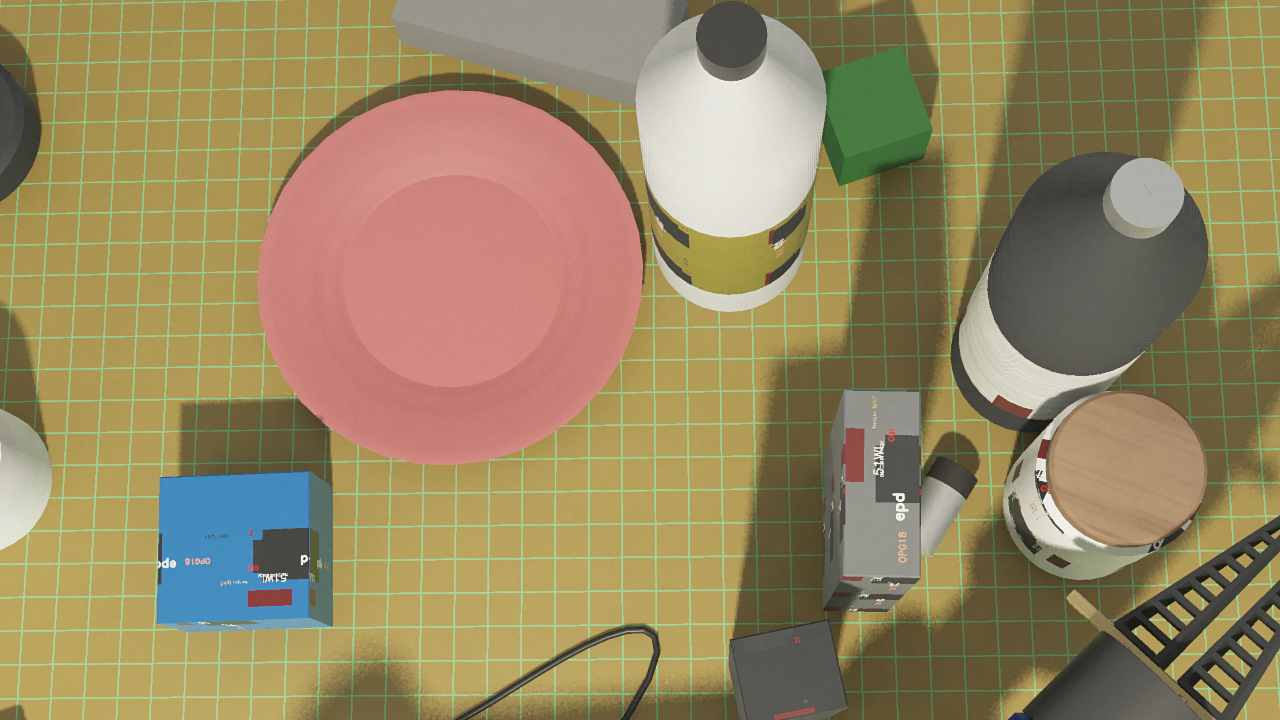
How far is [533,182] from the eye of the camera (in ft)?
3.640

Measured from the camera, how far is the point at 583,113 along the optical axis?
3.692 ft

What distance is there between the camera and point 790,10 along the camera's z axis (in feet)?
3.719

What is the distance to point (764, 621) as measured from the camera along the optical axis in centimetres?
105.7

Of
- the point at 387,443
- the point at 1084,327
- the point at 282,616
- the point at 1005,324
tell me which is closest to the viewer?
the point at 1084,327

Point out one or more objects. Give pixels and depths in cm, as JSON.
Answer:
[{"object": "bottle", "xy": [730, 154], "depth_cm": 85.2}, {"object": "block", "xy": [873, 117], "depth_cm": 106.3}]

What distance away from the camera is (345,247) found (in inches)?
43.65

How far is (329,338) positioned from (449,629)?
180 mm

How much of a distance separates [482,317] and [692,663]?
0.231 m

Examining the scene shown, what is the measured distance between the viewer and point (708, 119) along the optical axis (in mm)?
839

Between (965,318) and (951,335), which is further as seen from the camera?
(951,335)

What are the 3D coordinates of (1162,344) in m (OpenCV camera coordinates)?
(0.296, -0.009, 1.081)

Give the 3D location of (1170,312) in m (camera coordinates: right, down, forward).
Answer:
(0.234, -0.021, 0.842)

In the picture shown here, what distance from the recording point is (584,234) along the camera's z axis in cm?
109.9

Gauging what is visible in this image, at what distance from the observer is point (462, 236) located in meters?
1.108

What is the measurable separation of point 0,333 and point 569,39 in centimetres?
37.3

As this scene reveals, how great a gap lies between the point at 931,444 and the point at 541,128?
289mm

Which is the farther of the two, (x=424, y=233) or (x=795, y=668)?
(x=424, y=233)
